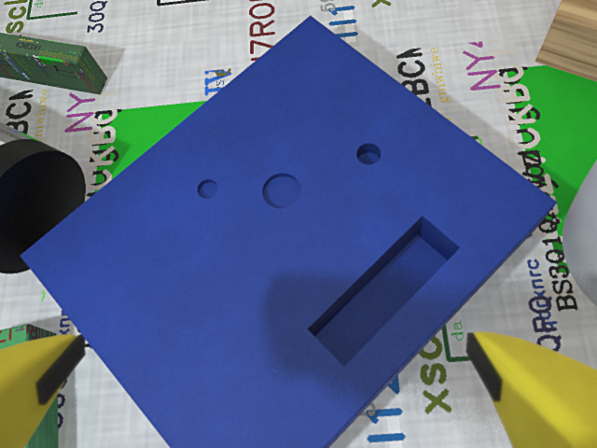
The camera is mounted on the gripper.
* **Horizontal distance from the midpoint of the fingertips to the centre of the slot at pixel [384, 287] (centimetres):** 5.0 cm
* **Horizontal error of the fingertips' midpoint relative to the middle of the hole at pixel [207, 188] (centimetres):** 9.8 cm
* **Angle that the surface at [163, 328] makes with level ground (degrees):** 0 degrees
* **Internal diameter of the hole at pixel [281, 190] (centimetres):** 1.8 cm
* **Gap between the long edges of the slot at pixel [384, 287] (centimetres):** 2.2 cm
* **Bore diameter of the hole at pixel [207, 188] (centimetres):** 1.0 cm
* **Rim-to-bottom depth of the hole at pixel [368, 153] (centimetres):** 0.9 cm
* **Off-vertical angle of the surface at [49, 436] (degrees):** 0 degrees
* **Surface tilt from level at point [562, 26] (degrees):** 90 degrees
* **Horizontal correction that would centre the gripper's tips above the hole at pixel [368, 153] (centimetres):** 10.6 cm
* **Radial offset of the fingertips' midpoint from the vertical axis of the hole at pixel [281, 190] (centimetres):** 8.5 cm
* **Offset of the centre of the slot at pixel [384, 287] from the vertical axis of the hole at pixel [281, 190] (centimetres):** 6.6 cm
